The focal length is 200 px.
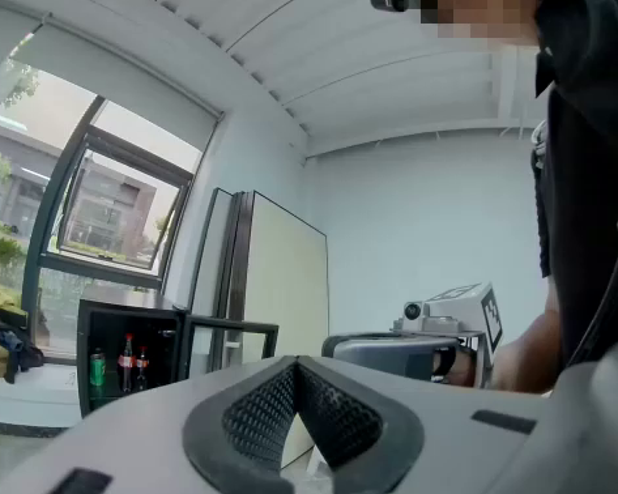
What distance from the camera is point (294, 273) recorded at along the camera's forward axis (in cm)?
134.3

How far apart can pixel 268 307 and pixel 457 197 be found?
1583 millimetres

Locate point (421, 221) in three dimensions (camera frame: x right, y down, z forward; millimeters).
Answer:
(871, -208, 1438)

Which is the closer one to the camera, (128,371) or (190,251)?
(128,371)

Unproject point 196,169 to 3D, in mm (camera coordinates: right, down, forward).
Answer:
(-893, -647, 1413)

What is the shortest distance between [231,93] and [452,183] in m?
1.921

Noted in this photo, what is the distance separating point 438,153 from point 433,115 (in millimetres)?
344

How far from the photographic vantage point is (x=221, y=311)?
105.0 cm

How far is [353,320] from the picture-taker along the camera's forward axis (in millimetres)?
1484

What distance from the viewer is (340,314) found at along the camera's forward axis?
1.553 metres

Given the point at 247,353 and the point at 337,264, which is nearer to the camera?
the point at 247,353

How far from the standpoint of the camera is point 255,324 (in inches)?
28.80

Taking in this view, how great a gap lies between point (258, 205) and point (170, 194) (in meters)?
0.832

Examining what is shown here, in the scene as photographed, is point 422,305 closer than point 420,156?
Yes

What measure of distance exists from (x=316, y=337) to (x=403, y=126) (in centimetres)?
198.5

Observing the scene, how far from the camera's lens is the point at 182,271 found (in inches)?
42.93

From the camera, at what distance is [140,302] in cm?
56.9

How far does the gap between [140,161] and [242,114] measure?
90.5 centimetres

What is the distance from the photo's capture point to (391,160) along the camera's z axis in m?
1.703

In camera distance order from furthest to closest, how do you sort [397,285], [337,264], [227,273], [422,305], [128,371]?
[337,264] → [397,285] → [227,273] → [128,371] → [422,305]

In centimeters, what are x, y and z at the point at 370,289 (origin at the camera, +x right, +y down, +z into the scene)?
(48.4, 32.8, 149.5)

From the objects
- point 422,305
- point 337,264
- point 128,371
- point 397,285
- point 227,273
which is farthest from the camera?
point 337,264

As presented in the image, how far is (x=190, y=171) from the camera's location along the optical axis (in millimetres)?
1399
